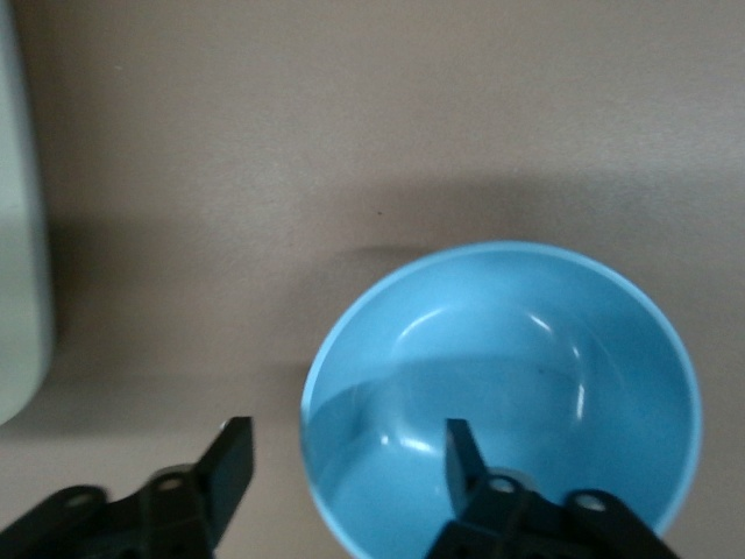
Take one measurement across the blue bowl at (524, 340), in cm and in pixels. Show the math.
Actual size ≈ 13.6 cm
Edges: (302, 415), (694, 375)
Apparent size = √((694 − 302)² + (415 − 375)²) = 394 px
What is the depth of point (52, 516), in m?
0.098
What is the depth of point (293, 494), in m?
0.215
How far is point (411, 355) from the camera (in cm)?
19.3
